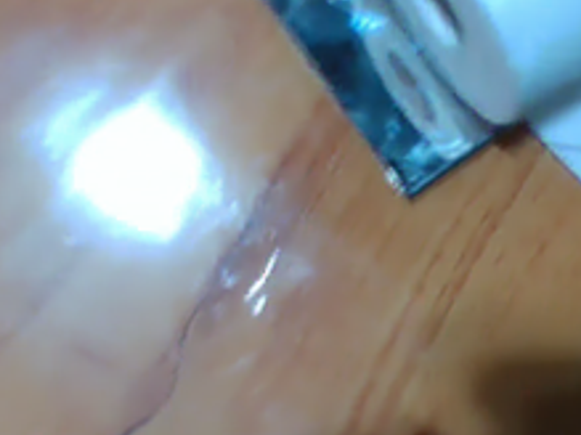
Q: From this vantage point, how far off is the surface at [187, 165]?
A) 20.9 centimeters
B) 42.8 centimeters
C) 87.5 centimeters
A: B
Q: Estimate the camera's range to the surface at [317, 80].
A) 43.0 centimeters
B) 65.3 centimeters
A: A
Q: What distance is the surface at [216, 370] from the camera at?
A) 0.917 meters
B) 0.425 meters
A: B
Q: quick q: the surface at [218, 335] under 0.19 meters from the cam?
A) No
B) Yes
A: A
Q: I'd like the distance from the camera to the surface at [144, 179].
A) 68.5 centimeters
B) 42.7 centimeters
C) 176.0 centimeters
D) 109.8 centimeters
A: B
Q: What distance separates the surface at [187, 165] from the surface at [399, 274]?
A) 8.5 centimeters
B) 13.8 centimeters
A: A
